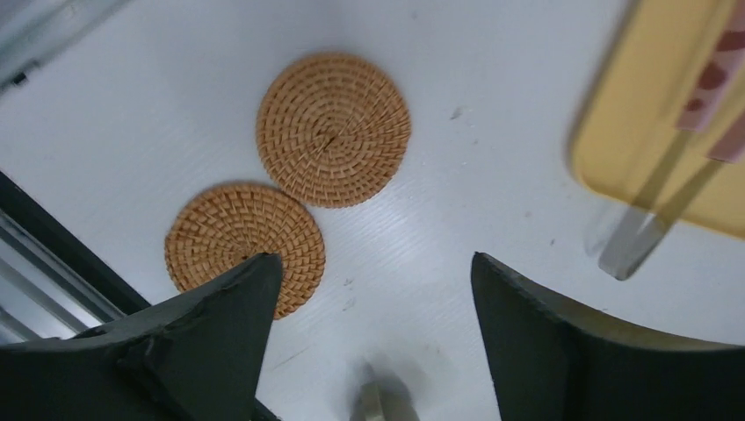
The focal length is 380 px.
From the camera's perspective, does the hand sit right or left of the woven brown coaster near (332, 120)? -> Right.
The yellow-orange rectangular tray near (627, 131) is the destination. Which way should the woven brown coaster near (332, 120) be pushed: left or right? -> Right.
